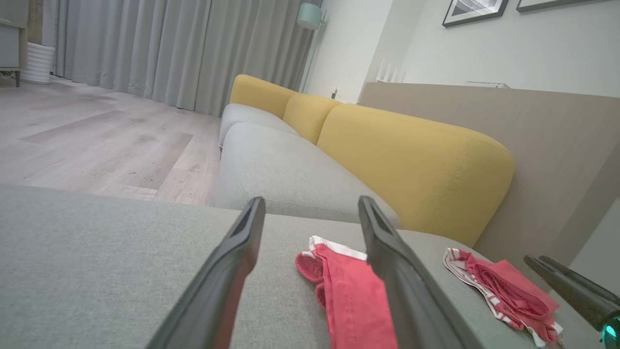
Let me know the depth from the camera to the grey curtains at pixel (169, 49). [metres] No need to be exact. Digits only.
2.85
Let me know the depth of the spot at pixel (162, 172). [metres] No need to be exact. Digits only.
1.27
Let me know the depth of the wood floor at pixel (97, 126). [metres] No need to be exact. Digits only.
1.58
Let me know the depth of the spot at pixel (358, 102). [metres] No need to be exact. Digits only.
1.90
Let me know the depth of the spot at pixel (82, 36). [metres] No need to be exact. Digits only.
2.51
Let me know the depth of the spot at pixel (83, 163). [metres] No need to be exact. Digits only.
1.09
